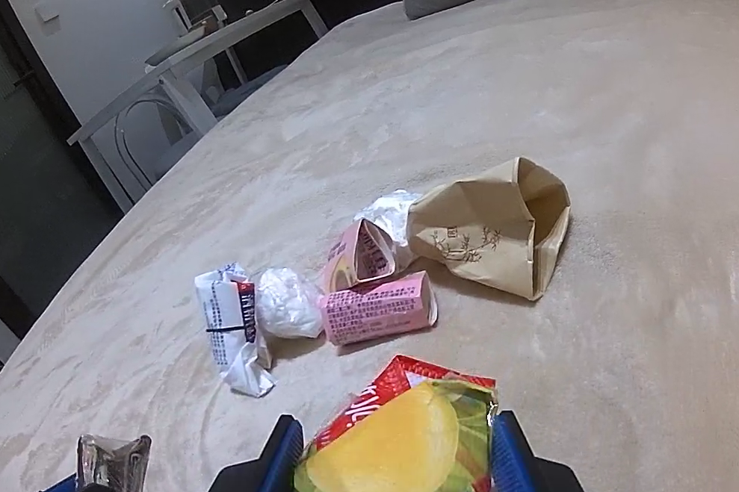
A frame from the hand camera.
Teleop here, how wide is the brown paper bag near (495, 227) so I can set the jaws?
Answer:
about 8.3 cm
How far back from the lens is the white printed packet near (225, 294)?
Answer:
about 27.3 cm
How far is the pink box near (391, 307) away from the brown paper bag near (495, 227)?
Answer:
about 7.4 cm
